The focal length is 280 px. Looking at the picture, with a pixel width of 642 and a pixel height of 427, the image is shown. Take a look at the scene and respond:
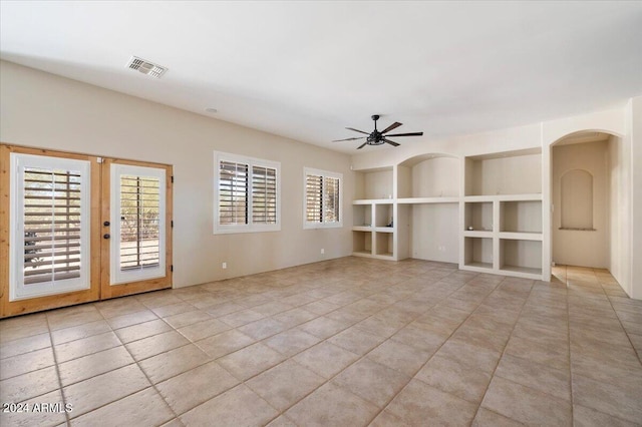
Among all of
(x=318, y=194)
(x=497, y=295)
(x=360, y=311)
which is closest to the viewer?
(x=360, y=311)

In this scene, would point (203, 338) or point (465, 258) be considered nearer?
point (203, 338)

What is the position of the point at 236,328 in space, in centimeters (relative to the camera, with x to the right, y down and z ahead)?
(-99, 134, 329)

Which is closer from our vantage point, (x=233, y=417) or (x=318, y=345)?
(x=233, y=417)

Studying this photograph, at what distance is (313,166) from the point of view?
737cm

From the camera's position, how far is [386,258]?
7.83m

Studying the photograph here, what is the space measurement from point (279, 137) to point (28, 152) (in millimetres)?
4152

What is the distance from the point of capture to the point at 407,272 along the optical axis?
6297 millimetres

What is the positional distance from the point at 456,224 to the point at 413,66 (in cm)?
498

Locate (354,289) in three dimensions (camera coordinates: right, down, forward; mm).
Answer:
(587, 1322, 4934)

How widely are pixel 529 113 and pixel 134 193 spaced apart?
684 cm

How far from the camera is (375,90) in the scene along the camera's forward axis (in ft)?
13.7

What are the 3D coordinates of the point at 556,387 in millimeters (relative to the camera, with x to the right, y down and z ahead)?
(1837, 1359, 2207)

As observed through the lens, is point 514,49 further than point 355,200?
No

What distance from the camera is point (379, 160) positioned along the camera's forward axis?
8016mm

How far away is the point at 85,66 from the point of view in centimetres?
355

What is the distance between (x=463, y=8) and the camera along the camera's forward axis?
8.14 feet

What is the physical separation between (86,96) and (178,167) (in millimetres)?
1512

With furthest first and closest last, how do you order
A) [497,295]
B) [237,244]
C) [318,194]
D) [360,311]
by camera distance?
[318,194] → [237,244] → [497,295] → [360,311]

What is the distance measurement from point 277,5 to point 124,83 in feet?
9.29

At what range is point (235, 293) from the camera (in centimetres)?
466

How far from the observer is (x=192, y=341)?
295 centimetres

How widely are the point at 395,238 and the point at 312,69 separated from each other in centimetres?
523
